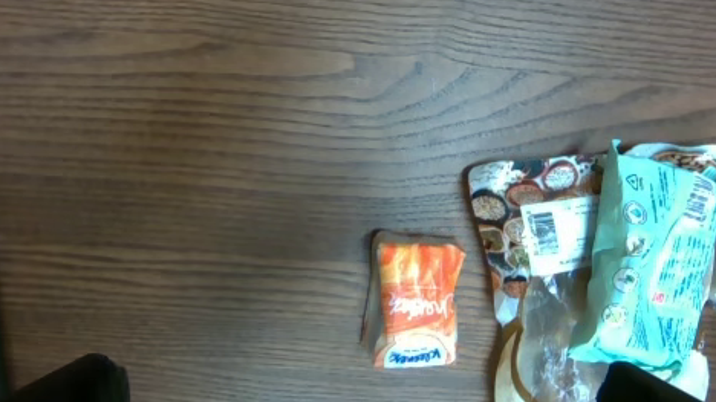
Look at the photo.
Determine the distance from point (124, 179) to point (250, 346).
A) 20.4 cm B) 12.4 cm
B
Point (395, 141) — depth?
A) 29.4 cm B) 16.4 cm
A
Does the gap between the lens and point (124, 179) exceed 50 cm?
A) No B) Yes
A
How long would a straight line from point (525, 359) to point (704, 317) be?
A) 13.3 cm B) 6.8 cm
A
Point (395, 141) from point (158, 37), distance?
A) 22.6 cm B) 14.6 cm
B
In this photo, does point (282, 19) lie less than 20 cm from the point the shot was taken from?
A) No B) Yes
A
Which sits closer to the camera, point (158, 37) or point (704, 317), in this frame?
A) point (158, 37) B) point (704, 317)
A
